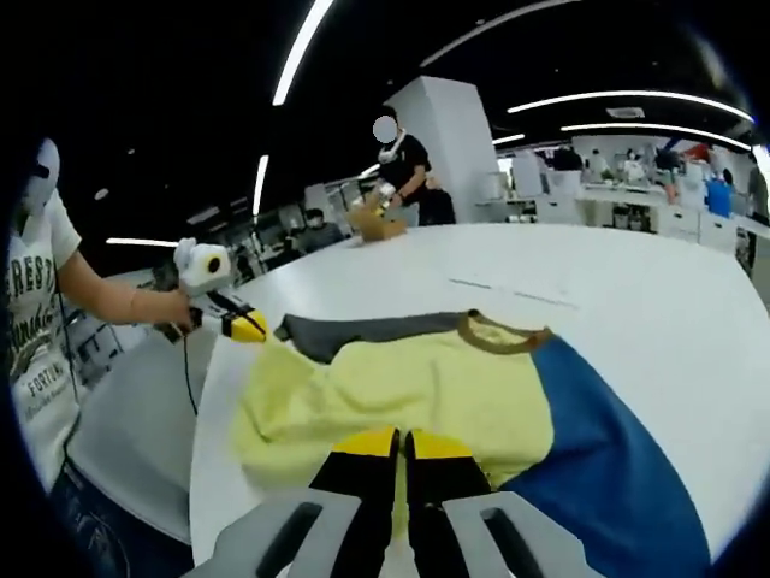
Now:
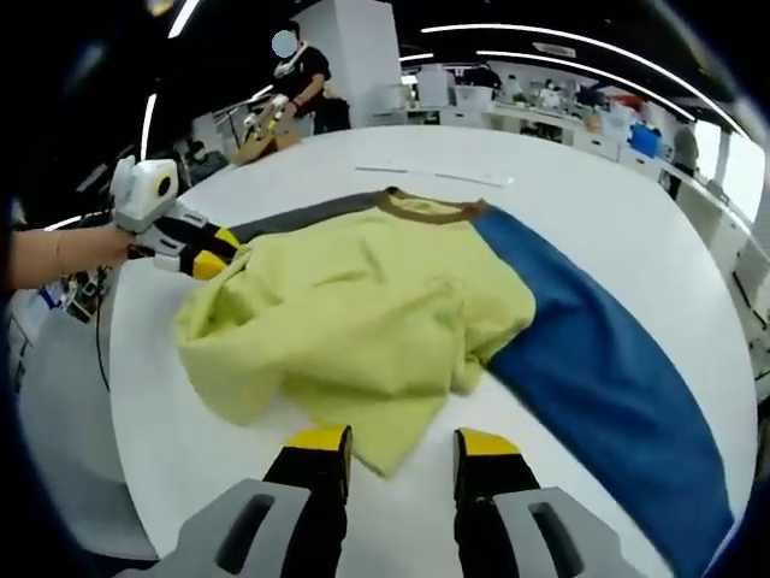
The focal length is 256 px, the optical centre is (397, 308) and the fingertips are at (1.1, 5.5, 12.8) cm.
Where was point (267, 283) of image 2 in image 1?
[343, 393]
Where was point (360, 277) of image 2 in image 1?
[420, 400]
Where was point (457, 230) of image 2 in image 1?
[516, 362]
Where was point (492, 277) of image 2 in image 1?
[530, 413]
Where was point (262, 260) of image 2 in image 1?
[346, 368]
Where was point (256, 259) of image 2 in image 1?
[340, 366]
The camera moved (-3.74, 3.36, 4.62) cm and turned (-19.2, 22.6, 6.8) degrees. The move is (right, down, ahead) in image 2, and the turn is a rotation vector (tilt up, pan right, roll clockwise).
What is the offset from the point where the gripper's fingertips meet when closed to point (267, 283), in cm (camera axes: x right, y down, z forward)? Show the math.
Match in image 1: (343, 393)
Lens distortion: too large to triangulate
Estimated depth ≈ 20.1 cm
Right of the camera ≈ -11.3 cm
Down from the camera ≈ -2.1 cm
From the fingertips = (right, down, depth) - fingertips = (-11.3, -2.1, 20.1) - (1.1, 5.5, 12.8) = (-12.4, -7.6, 7.3) cm
Would the fingertips close on that exact spot? no
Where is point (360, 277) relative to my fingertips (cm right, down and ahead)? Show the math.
Match in image 1: (420, 400)
Lens distortion: too large to triangulate
Estimated depth ≈ 20.7 cm
Right of the camera = (x - centre x) · depth / focal length = (360 - 397) · 20.7 / 256 = -3.0 cm
Down from the camera = (y - centre y) · depth / focal length = (277 - 308) · 20.7 / 256 = -2.5 cm
From the fingertips = (right, down, depth) - fingertips = (-3.0, -2.5, 20.7) - (1.1, 5.5, 12.8) = (-4.1, -8.0, 7.9) cm
Would the fingertips close on that exact spot? no
